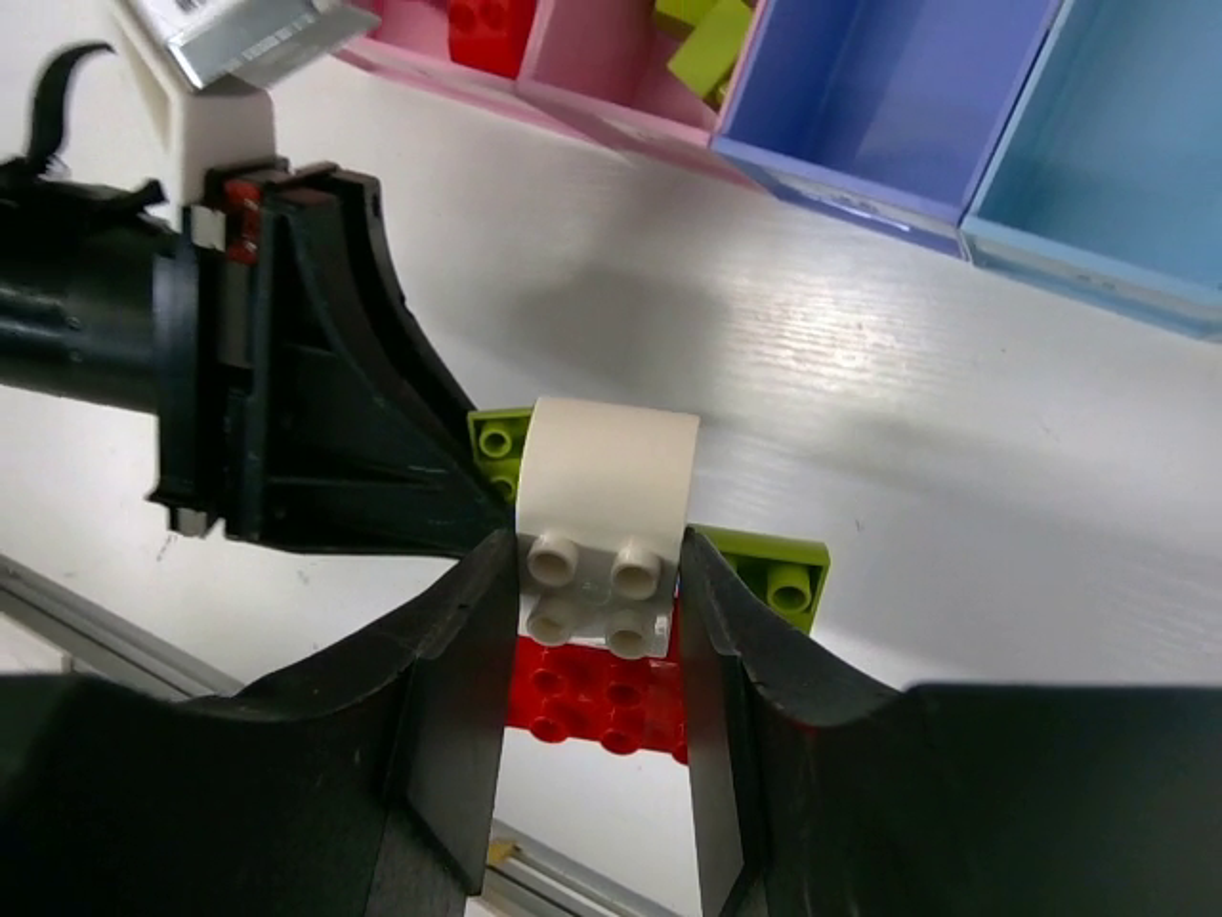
To tow the light blue bin seen at (1127, 153) further from the centre of the photo, which side of it should the rope be tied to, left or right? Format: JSON
=> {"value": "right"}
If fog creeps into the image from the bottom edge, which of the red lego seen at (596, 696) or the white curved lego seen at (608, 501) is swallowed first? Format: JSON
=> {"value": "the red lego"}
